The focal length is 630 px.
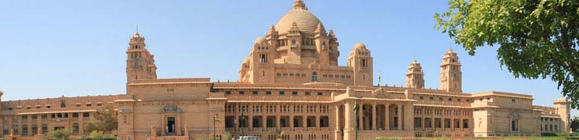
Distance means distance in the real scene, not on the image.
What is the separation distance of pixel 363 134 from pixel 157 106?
25519 mm

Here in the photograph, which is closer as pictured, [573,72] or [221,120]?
[573,72]

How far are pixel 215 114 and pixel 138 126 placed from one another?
973 centimetres

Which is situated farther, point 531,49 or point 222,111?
point 222,111

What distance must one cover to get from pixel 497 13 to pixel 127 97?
2475 inches

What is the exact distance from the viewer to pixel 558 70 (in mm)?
24546

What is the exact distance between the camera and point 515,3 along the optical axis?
21.4 m

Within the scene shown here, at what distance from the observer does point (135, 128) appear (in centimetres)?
7693

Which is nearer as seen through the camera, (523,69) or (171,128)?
(523,69)

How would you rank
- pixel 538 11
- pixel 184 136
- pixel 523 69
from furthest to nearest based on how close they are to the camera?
pixel 184 136
pixel 523 69
pixel 538 11

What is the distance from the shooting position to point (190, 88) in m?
77.2

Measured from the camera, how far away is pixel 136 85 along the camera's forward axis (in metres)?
77.3

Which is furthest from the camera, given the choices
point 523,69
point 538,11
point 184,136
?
point 184,136

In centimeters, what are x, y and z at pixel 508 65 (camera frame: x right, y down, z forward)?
(871, -19, 2479)

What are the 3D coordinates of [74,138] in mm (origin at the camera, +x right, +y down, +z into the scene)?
(-24545, 7881, 72144)

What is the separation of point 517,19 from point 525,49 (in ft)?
7.28

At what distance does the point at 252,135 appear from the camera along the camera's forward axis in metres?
78.3

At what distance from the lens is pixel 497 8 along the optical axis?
72.5 ft

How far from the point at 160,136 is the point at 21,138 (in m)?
16.2

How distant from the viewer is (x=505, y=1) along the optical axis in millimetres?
21821

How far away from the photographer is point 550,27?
20697 millimetres

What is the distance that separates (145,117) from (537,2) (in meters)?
61.5

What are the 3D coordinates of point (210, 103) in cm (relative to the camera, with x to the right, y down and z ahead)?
(-964, 405, 7654)
